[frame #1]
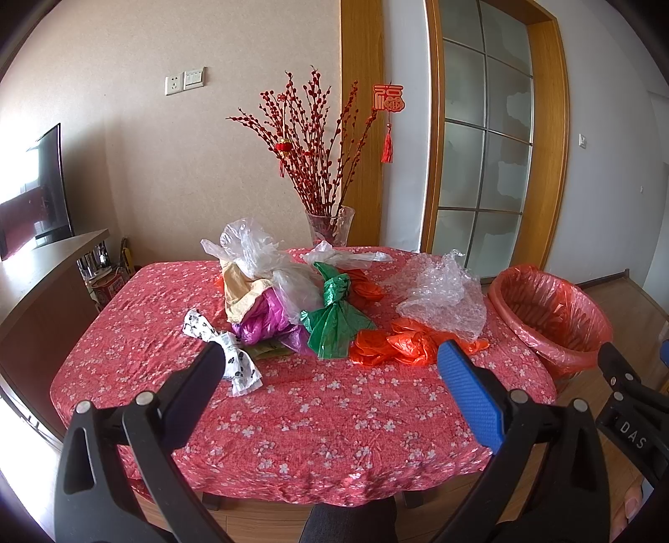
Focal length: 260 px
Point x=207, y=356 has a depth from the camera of 8.9 centimeters.
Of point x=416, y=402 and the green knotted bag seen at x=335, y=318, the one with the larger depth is the green knotted bag seen at x=335, y=318.
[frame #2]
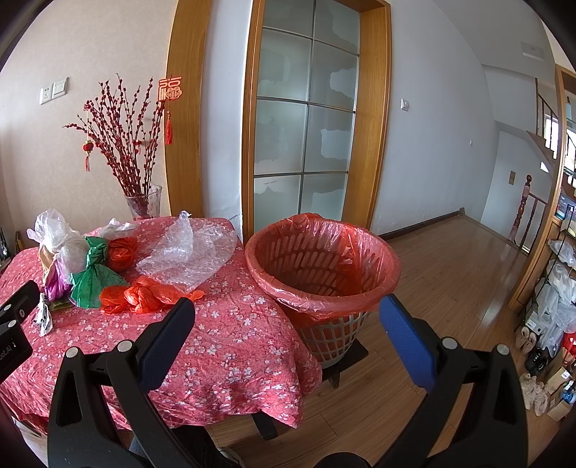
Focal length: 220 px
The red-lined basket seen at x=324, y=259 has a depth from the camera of 54.7 centimeters.
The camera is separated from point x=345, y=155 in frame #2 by 167.3 centimeters.
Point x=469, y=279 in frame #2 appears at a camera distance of 147.7 centimeters.
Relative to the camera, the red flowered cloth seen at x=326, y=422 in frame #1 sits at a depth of 21.5 centimeters.
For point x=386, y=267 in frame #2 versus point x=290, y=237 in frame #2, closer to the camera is point x=386, y=267 in frame #2.
